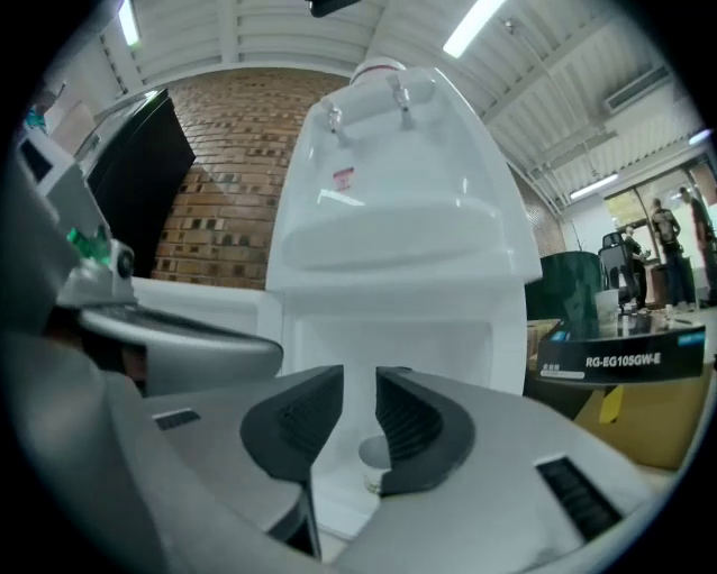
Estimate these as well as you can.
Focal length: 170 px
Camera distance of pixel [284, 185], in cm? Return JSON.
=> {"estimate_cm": 22.3}
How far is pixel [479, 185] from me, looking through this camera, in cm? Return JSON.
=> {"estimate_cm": 13.7}
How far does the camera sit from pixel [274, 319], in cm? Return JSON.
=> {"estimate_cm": 20.9}
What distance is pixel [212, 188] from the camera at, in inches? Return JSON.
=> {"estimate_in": 20.8}
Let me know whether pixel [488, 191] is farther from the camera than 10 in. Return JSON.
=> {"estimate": false}
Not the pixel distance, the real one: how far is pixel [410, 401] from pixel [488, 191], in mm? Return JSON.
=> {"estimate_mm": 194}
